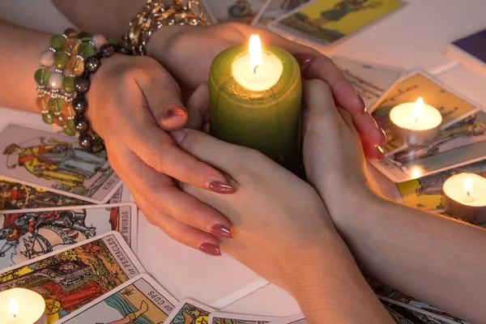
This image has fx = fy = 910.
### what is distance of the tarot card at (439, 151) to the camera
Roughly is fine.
0.71 m.

